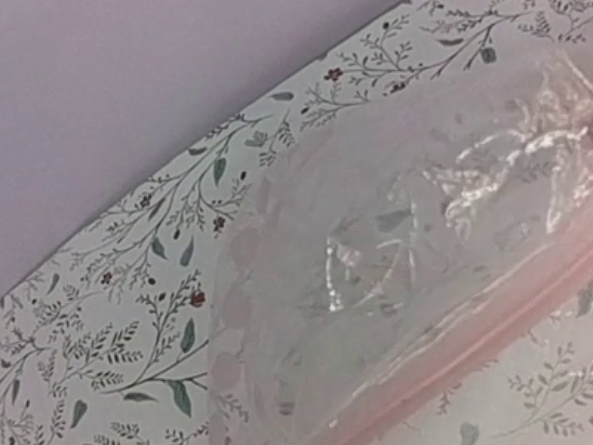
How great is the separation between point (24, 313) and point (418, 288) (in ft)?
1.52

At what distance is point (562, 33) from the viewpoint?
15.87 inches

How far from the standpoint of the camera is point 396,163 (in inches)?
16.25

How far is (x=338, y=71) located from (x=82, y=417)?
1.403 feet

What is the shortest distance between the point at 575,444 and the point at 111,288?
17.29 inches

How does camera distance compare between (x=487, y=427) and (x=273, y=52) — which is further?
(x=273, y=52)

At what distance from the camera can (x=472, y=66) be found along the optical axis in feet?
1.41

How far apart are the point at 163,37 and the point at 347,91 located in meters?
0.18

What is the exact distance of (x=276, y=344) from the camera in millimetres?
366

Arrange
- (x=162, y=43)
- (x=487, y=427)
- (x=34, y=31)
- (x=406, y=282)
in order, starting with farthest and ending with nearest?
(x=162, y=43) → (x=34, y=31) → (x=406, y=282) → (x=487, y=427)

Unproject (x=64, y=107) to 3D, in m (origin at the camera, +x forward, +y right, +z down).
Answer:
(0.449, -0.225, -0.113)

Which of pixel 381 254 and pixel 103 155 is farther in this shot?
pixel 103 155

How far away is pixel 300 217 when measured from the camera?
1.371 ft

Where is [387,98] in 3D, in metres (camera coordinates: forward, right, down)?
(0.446, 0.083, -0.113)

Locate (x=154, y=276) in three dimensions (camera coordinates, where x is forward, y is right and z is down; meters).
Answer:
(0.476, -0.137, 0.052)

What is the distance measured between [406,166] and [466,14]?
0.19 m

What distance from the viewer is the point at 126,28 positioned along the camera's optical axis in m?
0.42

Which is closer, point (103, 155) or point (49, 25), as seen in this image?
point (49, 25)

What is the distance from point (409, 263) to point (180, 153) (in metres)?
0.30

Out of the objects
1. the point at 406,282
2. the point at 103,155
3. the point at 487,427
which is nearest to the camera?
the point at 487,427

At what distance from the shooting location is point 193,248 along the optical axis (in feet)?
1.54

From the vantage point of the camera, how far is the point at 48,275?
552mm

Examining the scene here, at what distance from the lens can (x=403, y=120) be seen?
1.406ft
